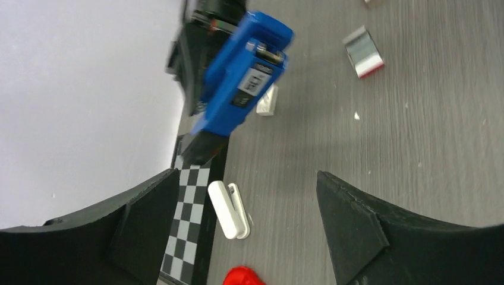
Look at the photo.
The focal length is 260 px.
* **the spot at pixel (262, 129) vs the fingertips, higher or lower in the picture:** Higher.
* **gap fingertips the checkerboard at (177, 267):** 43.0 cm.
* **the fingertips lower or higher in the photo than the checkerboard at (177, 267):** Higher.
